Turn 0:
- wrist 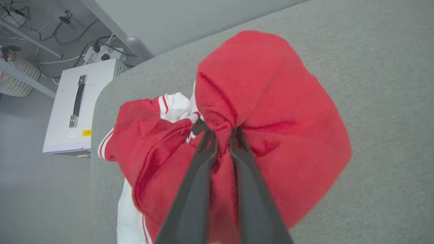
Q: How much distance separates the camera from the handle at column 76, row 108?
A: ~55.5 centimetres
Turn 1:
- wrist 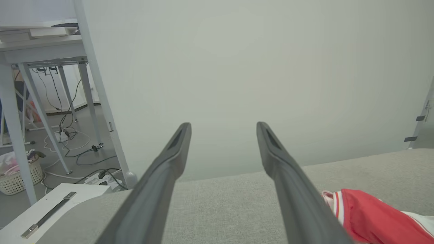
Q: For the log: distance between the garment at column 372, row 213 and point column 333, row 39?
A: ~48.4 centimetres
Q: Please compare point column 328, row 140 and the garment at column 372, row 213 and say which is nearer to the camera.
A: the garment at column 372, row 213
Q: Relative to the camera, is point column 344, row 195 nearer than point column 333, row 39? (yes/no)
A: yes
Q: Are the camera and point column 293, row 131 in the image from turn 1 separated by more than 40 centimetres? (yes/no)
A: yes
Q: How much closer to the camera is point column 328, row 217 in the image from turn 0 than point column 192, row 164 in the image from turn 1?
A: 45.2 centimetres
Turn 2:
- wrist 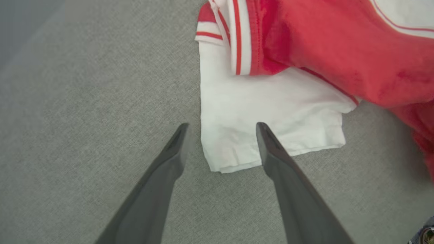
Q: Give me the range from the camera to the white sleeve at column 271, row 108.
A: ~15.2 centimetres
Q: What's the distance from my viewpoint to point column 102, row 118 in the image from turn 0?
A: ~31.1 centimetres
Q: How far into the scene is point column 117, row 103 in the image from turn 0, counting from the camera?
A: ~30.7 centimetres
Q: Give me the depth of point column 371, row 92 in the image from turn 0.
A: ~21.1 centimetres
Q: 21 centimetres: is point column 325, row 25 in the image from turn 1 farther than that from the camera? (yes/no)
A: yes
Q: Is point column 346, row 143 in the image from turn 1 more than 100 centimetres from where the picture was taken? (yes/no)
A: no
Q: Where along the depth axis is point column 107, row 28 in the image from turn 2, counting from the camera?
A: ~16.5 centimetres
